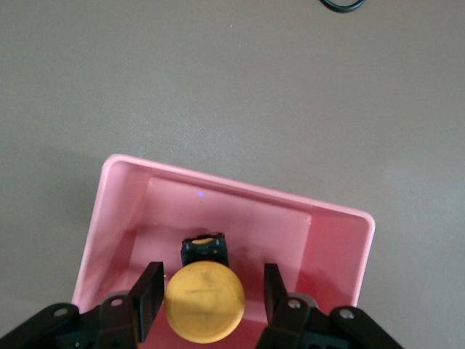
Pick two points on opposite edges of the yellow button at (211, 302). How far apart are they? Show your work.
Real size ≈ 3.8 cm
Endpoints: (164, 302), (245, 302)
Size in the image = 245 - 164 = 81 px
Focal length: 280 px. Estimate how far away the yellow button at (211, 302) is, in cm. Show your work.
Distance from the camera = focal length * real size / size in the image = 280 * 3.8 / 81 = 13.1 cm
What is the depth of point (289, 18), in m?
0.216
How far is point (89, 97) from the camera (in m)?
0.204
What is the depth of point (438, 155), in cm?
22.7
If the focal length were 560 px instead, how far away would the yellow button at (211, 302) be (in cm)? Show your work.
Distance from the camera = focal length * real size / size in the image = 560 * 3.8 / 81 = 26.3 cm
